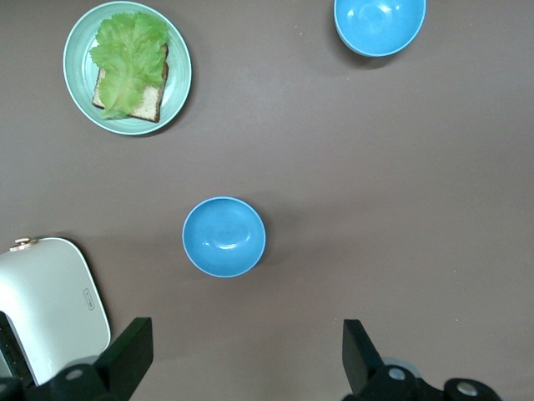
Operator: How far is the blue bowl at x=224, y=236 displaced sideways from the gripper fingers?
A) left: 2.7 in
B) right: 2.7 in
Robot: A
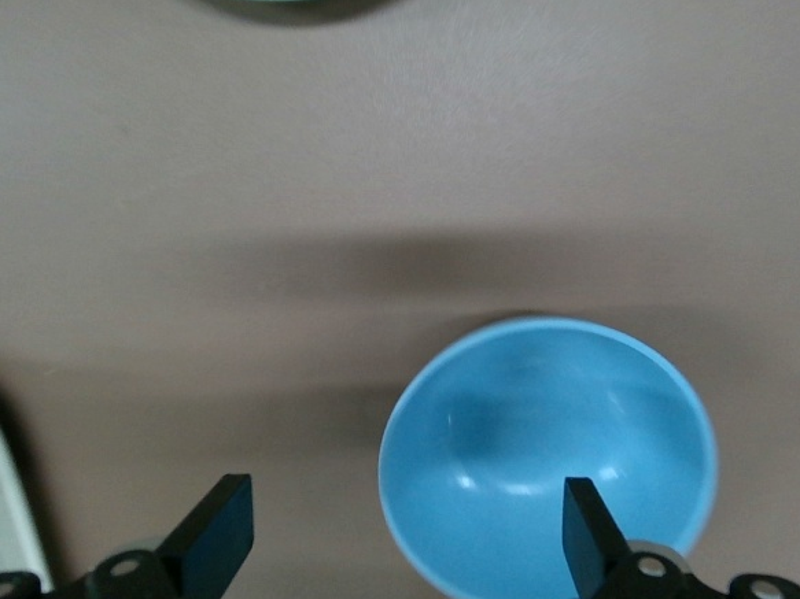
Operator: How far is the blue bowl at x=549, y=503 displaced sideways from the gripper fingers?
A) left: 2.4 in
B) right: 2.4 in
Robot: B
